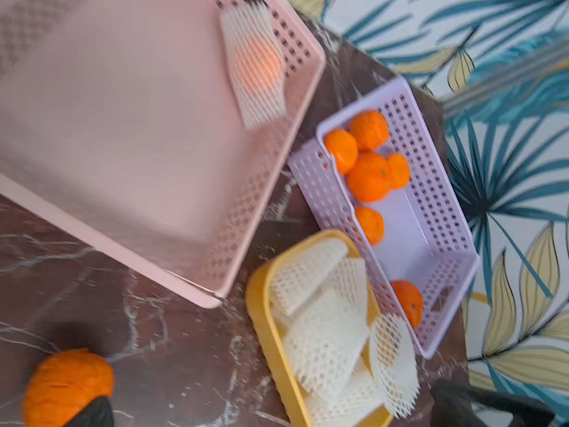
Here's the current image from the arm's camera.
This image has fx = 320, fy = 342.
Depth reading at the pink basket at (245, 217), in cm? 33.8
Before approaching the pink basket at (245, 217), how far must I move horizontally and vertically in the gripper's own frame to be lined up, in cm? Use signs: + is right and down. (-2.7, 5.8)
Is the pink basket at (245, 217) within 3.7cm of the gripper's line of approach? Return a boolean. false
